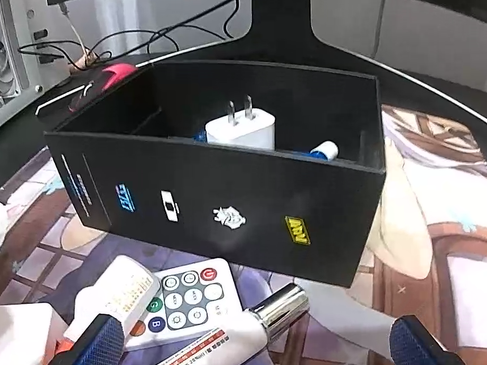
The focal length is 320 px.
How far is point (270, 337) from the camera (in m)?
0.13
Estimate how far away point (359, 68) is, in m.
0.39
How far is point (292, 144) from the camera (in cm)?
24.0
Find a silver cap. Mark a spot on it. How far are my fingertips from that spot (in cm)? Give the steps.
Where the fingertips would meet: at (260, 316), depth ≈ 12.9 cm
Silver cap: at (288, 304), depth ≈ 13.8 cm
Forward = object depth − fingertip depth = 13.8 − 12.9 = 0.9 cm
Right of the fingertips ≈ 1.2 cm
Down from the fingertips ≈ -0.3 cm
Total distance = √(forward² + right² + down²) = √(0.9² + 1.2² + (-0.3)²) = 1.5 cm
